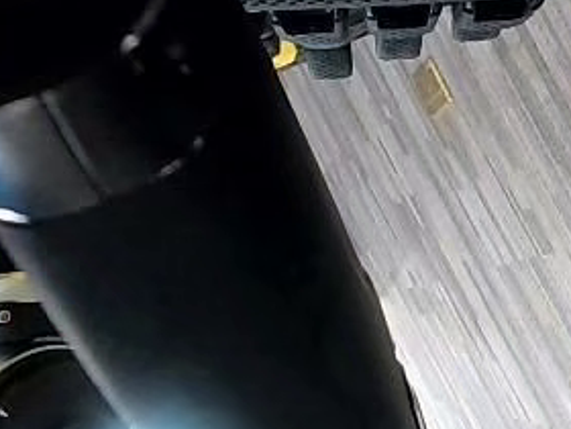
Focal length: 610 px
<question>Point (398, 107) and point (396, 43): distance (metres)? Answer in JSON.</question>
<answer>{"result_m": 1.41}</answer>
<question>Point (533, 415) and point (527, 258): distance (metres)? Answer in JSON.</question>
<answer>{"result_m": 0.53}</answer>
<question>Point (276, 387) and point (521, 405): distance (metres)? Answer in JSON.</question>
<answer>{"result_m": 1.71}</answer>
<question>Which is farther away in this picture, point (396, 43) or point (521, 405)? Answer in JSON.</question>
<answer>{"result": "point (521, 405)"}</answer>
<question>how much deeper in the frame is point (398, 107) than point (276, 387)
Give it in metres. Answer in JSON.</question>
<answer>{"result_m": 1.44}</answer>
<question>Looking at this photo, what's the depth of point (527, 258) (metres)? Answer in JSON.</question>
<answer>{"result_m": 1.26}</answer>
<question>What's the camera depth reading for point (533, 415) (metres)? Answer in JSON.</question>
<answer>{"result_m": 1.54}</answer>
